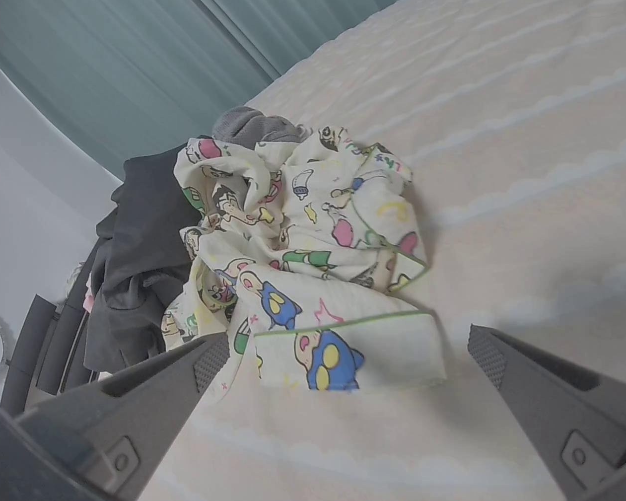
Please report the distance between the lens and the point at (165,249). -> 24.6 centimeters
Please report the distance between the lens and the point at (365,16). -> 84.3 centimeters
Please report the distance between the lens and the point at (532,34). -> 16.7 centimeters
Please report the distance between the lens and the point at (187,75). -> 114.7 centimeters
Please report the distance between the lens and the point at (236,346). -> 23.7 centimeters
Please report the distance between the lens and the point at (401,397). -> 13.2 centimeters
